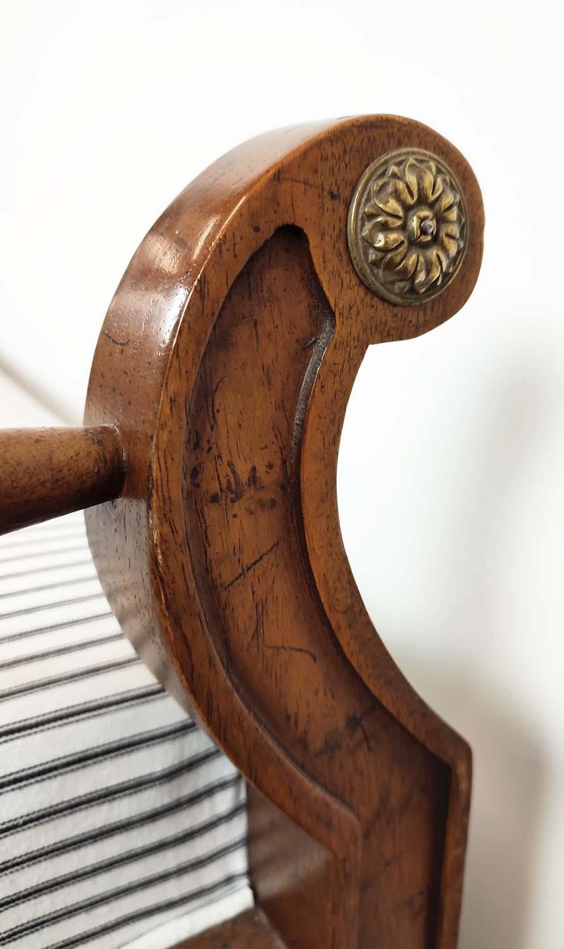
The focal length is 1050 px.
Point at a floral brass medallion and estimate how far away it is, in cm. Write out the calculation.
Location: (406, 226)
Edge pixels: (404, 303), (410, 148)
Size in the image = √((410 − 404)² + (303 − 148)²) = 155 px
Physical size ≈ 4.0 cm
Depth = focal length × physical size / size in the image = 1050 × 4.0 / 155 = 27.1 cm
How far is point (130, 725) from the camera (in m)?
0.34
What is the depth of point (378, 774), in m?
0.33
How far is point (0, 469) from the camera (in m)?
0.23
